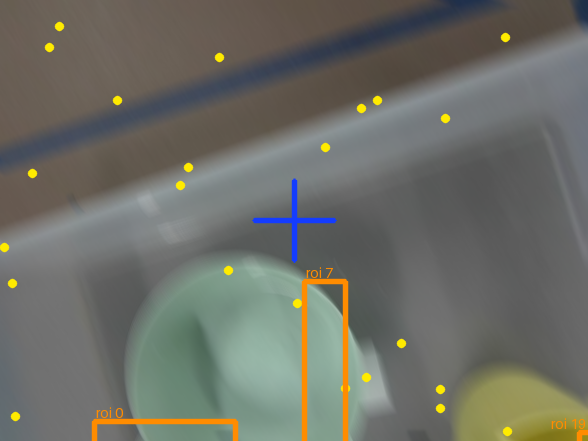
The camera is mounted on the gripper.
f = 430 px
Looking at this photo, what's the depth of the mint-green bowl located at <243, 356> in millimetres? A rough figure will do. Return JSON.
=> {"answer_mm": 259}
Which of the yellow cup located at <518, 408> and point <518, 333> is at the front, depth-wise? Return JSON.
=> {"answer": "yellow cup located at <518, 408>"}
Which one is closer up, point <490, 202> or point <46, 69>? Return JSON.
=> {"answer": "point <490, 202>"}
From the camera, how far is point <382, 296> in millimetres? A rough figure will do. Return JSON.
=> {"answer_mm": 246}
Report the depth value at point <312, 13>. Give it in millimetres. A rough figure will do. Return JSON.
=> {"answer_mm": 254}
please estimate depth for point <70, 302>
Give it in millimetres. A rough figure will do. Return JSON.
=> {"answer_mm": 282}
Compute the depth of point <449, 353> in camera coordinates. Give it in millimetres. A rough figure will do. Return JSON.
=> {"answer_mm": 239}
